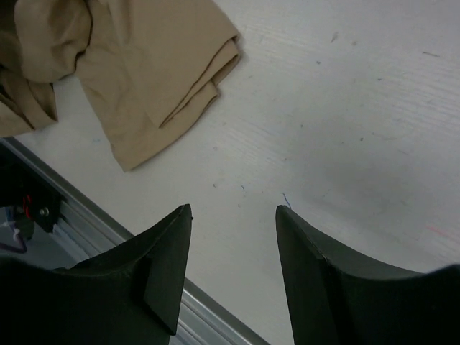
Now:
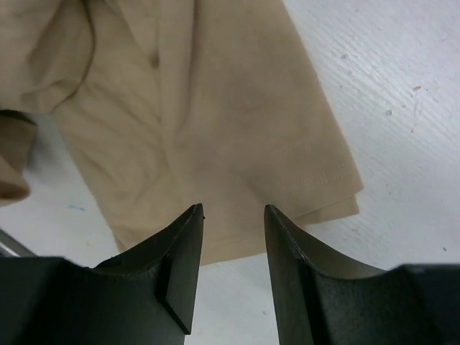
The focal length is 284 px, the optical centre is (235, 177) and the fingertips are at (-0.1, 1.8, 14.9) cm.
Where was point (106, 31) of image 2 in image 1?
[96, 14]
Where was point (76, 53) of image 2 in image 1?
[80, 25]
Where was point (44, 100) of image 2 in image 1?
[69, 61]
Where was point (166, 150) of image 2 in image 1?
[126, 64]
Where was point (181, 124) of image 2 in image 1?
[127, 39]
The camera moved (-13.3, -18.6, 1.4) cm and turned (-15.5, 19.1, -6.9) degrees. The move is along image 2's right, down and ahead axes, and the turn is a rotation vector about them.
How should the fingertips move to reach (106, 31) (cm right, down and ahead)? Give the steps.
Match in image 1: (96, 14)
Lens distortion: small
With the camera's turn undone = (96, 14) rotated by (15.5, -19.1, 6.9) degrees = (-81, -230)
Disparity in y = -230 - 31 = -261 px
Pixels from centre = -230 - 177 = -407 px
Depth = (focal length * move down - pixels from centre * move ahead) / disparity = (284 * (-18.6) - (-407) * 1.4) / (-261) = (-5282.4 - (-569.8)) / (-261) = -4712.6 / (-261) = 18.1 cm
Right of the camera ≈ -8.4 cm
Down from the camera ≈ -9.4 cm
From the fingertips = (right, down, depth) - fingertips = (-8.4, -9.4, 18.1) - (-0.1, 1.8, 14.9) = (-8.3, -11.2, 3.2) cm
If I closed now, would that point be between the fingertips? no
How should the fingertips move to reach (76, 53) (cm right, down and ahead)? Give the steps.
Match in image 1: (80, 25)
Lens distortion: small
With the camera's turn undone = (80, 25) rotated by (15.5, -19.1, 6.9) degrees = (-114, -220)
Disparity in y = -220 - 53 = -273 px
Pixels from centre = -220 - 177 = -397 px
Depth = (focal length * move down - pixels from centre * move ahead) / disparity = (284 * (-18.6) - (-397) * 1.4) / (-273) = (-5282.4 - (-555.8)) / (-273) = -4726.6 / (-273) = 17.3 cm
Right of the camera ≈ -9.9 cm
Down from the camera ≈ -7.6 cm
From the fingertips = (right, down, depth) - fingertips = (-9.9, -7.6, 17.3) - (-0.1, 1.8, 14.9) = (-9.8, -9.4, 2.4) cm
If I closed now, would that point be between the fingertips? no
